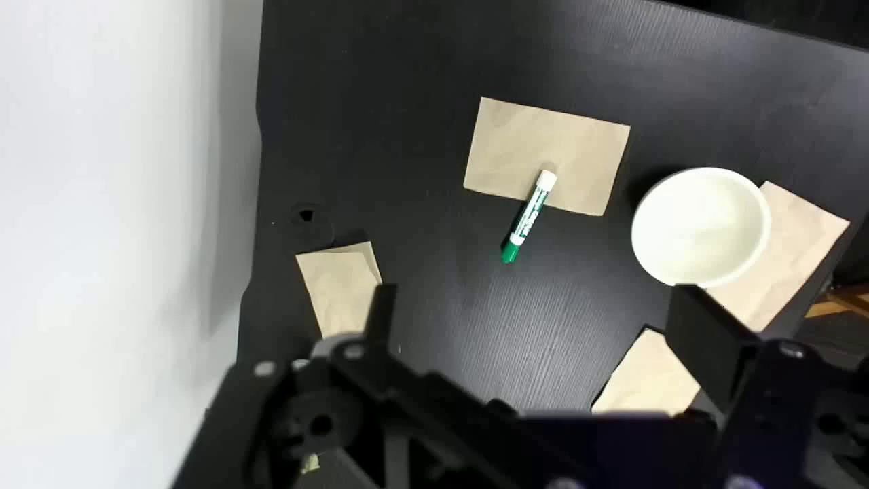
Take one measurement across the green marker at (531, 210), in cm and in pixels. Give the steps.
Actual span ≈ 12.2 cm
Edge pixels: (505, 263), (550, 172)
Span in pixels = √((550 - 505)² + (263 - 172)²) = 102 px
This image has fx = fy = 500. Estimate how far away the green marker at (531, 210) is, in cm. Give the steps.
Depth = focal length · actual span / span in pixels = 500 · 12.2 / 102 = 59.8 cm
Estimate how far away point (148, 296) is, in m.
0.635
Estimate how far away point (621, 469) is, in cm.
8.3
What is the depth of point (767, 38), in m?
0.492
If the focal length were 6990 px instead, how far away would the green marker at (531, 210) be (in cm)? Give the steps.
Depth = focal length · actual span / span in pixels = 6990 · 12.2 / 102 = 836.1 cm
